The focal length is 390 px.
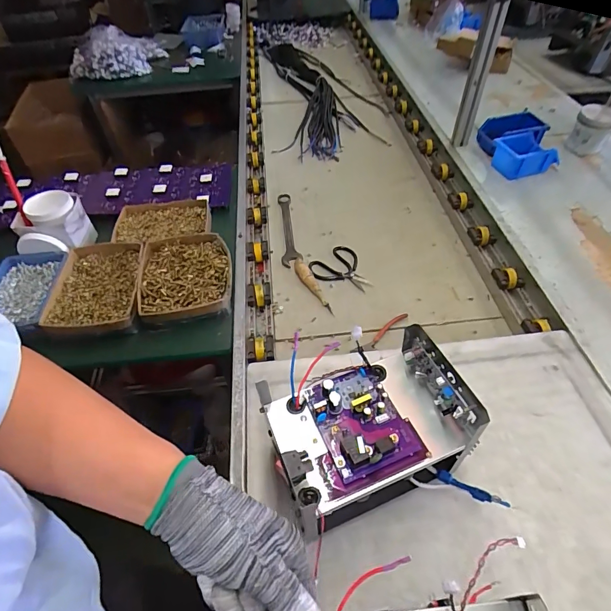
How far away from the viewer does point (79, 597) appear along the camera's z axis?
0.320m

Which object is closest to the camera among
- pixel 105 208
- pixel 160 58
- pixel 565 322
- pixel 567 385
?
pixel 567 385

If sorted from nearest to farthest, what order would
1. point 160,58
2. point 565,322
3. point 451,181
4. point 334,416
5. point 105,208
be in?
point 334,416 < point 565,322 < point 105,208 < point 451,181 < point 160,58

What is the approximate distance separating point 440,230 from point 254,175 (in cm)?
58.5

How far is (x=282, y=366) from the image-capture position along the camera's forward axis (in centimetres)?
70.0

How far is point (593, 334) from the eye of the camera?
727 millimetres

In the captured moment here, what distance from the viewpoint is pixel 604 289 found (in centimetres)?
80.8

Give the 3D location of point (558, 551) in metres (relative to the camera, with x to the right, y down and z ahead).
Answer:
(0.330, 0.321, 0.506)

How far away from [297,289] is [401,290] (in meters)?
0.251

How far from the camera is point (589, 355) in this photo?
69.6 centimetres

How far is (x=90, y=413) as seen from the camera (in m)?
0.324

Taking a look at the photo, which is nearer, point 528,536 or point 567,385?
point 528,536

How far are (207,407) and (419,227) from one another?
812 millimetres

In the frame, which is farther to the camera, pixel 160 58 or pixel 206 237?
pixel 160 58

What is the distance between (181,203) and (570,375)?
891mm

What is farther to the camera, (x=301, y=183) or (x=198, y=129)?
(x=198, y=129)

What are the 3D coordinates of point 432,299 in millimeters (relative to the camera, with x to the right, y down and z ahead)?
(296, -13, 903)

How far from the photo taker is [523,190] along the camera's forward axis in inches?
42.81

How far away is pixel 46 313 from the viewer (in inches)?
28.91

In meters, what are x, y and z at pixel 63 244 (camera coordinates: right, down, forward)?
(-0.516, -0.131, 0.825)

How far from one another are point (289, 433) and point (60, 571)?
10.05 inches

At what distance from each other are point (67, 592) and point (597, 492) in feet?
2.142

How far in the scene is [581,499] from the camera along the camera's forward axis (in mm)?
544
